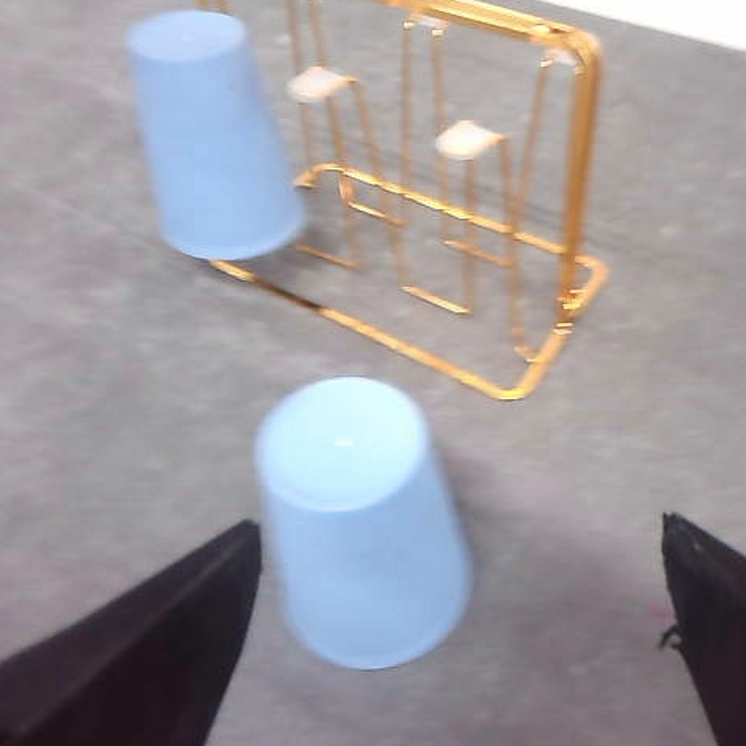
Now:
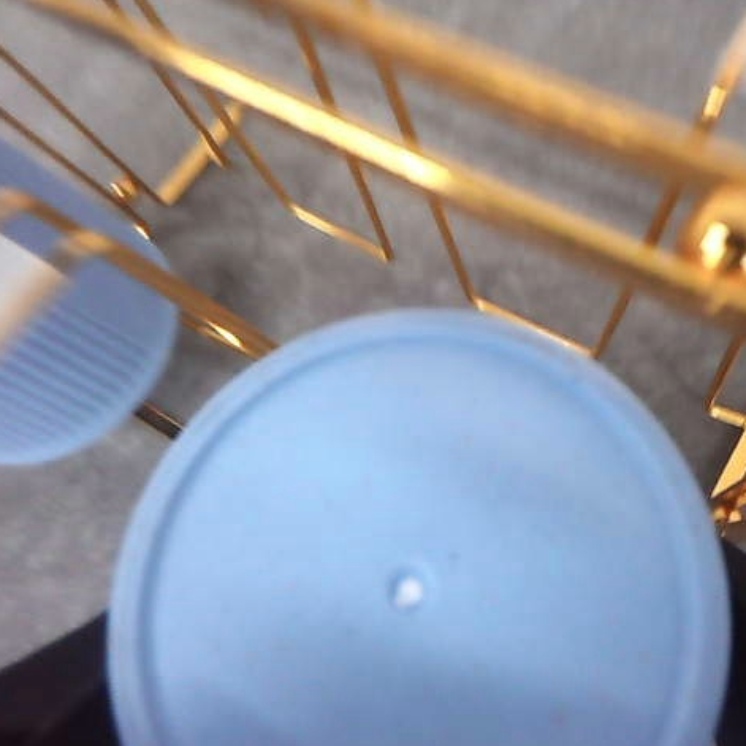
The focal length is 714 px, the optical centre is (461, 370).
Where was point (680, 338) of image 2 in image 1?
[552, 263]
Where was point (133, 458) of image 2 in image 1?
[255, 303]
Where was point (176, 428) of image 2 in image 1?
[282, 290]
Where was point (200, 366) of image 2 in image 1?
[297, 267]
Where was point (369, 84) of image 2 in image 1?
[396, 167]
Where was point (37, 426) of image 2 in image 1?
[245, 231]
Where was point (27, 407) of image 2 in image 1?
[248, 215]
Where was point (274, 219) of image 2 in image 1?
[342, 213]
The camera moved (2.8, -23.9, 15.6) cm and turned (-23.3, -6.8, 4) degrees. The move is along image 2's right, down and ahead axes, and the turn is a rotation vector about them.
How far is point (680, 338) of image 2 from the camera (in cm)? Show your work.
Same point in image 1: (552, 263)
Lens distortion: small
Without the rotation = (552, 263) rotated by (23.3, 6.8, -4) degrees = (643, -92)
Parallax in y = -92 − 338 = -430 px
Pixels from centre = -92 − 370 = -462 px
Depth = (focal length × move down − pixels from centre × move ahead) / parallax = (714 × (-23.9) − (-462) × 15.6) / (-430) = (-17064.6 − (-7207.2)) / (-430) = -9857.4 / (-430) = 22.9 cm
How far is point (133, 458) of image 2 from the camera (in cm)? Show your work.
Same point in image 1: (255, 303)
Lens distortion: small
Without the rotation = (255, 303) rotated by (23.3, 6.8, -4) degrees = (310, 1)
Parallax in y = 1 − 458 = -457 px
Pixels from centre = 1 − 370 = -369 px
Depth = (focal length × move down − pixels from centre × move ahead) / parallax = (714 × (-23.9) − (-369) × 15.6) / (-457) = (-17064.6 − (-5756.4)) / (-457) = -11308.2 / (-457) = 24.7 cm
